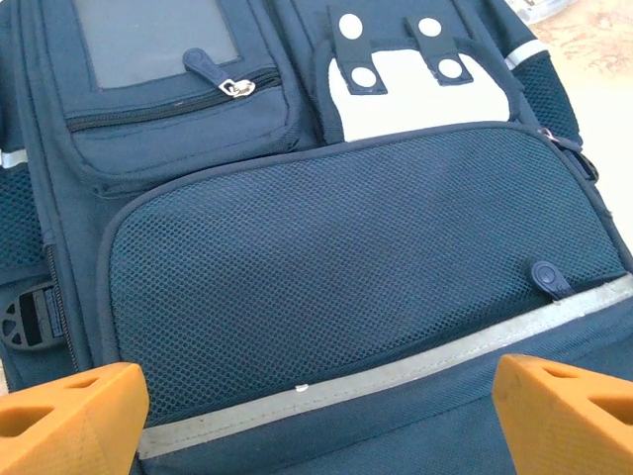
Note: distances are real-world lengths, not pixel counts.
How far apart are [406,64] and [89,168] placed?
0.609 feet

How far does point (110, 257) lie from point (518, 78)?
0.29 metres

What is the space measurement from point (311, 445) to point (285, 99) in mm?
165

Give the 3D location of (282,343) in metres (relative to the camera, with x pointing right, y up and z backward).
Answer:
(-0.012, -0.043, -0.151)

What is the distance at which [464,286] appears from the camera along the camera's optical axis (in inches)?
6.70

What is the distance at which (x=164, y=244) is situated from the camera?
16.1 cm

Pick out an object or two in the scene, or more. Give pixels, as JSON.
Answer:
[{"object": "mesh pocket", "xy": [346, 257]}]

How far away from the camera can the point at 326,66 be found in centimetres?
21.9

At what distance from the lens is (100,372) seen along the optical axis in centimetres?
8.5

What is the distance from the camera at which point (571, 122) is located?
27.7 centimetres

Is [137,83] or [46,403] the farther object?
[137,83]

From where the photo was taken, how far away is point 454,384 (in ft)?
0.50

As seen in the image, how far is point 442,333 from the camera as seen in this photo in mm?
162

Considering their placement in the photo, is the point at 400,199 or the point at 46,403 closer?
the point at 46,403

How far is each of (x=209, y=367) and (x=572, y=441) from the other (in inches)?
4.58

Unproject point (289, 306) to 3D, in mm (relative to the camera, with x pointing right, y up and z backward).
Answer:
(-9, -29, -157)

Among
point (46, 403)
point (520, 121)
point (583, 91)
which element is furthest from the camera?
point (583, 91)

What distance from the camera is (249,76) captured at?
213 mm
